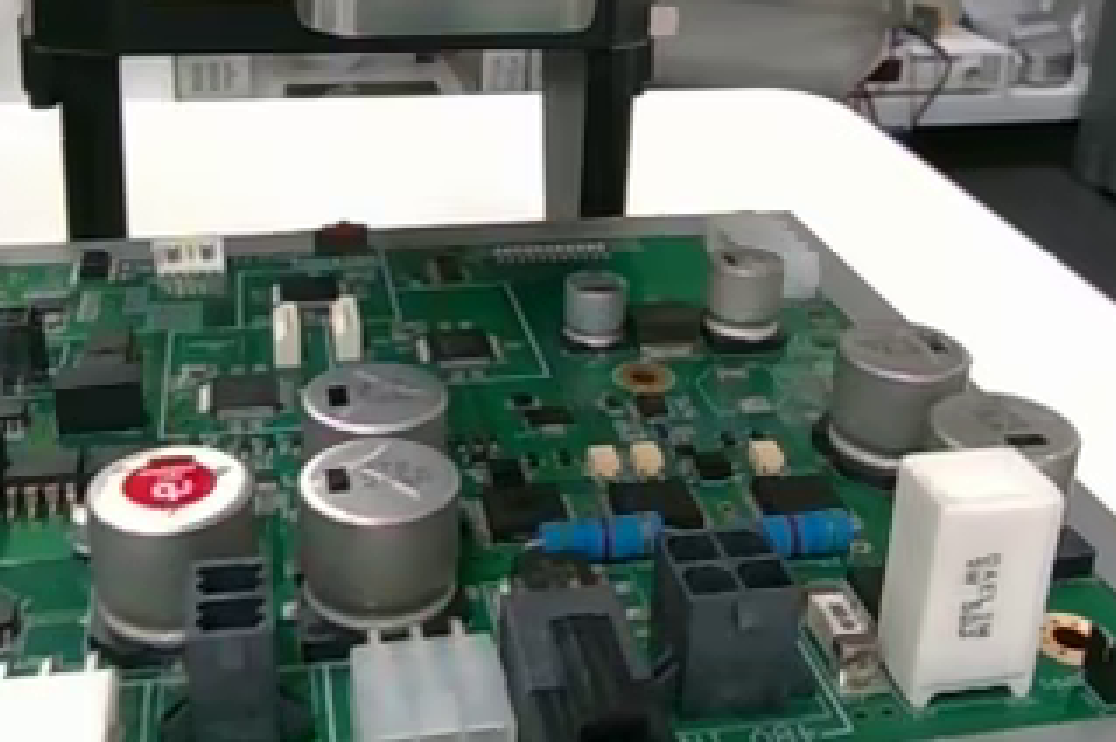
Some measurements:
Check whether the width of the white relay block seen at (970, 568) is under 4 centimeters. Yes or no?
yes
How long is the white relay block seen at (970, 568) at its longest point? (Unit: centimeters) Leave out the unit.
2.5
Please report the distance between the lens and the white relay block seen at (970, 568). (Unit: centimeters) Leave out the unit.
13.5
